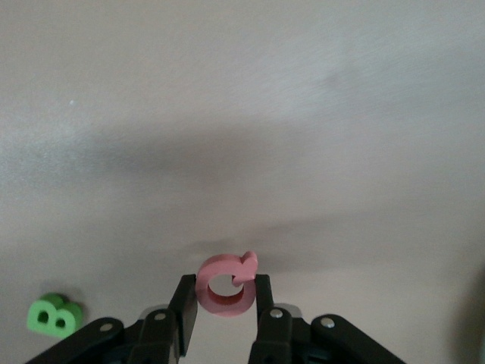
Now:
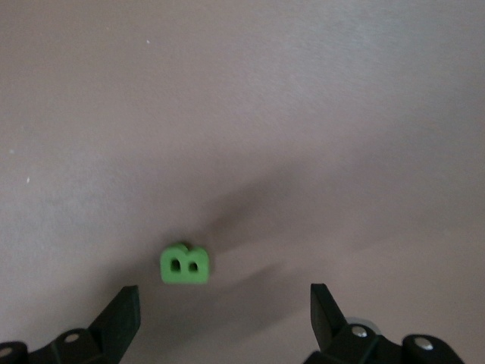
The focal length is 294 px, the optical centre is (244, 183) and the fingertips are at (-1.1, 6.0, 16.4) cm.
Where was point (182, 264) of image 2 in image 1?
[50, 319]
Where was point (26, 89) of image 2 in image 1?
out of view
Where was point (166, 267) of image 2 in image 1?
[33, 317]
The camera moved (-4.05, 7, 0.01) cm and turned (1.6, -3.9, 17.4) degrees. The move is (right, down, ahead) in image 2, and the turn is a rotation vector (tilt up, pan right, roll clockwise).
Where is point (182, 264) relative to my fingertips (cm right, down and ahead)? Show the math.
Same point in image 1: (50, 319)
Lens distortion: small
Corrected for the turn = (50, 319) rotated by (-1.6, 3.9, -17.4) degrees = (123, 372)
Shift in y = 372 − 264 = 108 px
Pixels from centre = 372 − 183 = 189 px
Depth = (focal length × move down − pixels from centre × move ahead) ÷ shift = (294 × 7 − 189 × 0.01) ÷ 108 = (2058 − 1.89) ÷ 108 = 2056.11 ÷ 108 = 19.0 cm
Right of the camera = (x − centre x) × depth ÷ focal length = (182 − 244) × 19.0 ÷ 294 = -4.0 cm
Down from the camera = (y − centre y) × depth ÷ focal length = (264 − 183) × 19.0 ÷ 294 = 5.2 cm
From the fingertips = (right, down, depth) − fingertips = (-4.0, 5.2, 19.0) − (-1.1, 6.0, 16.4) = (-2.9, -0.8, 2.6) cm
Is that point where the fingertips would close? no
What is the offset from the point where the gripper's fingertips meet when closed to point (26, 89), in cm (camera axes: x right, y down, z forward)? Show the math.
Same point in image 1: out of view, so can't triangulate
Depth by eye ≈ 18.2 cm
Right of the camera = (x − centre x) × depth ÷ focal length = (26 − 244) × 18.2 ÷ 294 = -13.5 cm
Down from the camera = (y − centre y) × depth ÷ focal length = (89 − 183) × 18.2 ÷ 294 = -5.8 cm
From the fingertips = (right, down, depth) − fingertips = (-13.5, -5.8, 18.2) − (-1.1, 6.0, 16.4) = (-12.4, -11.8, 1.8) cm
Is that point where the fingertips would close? no
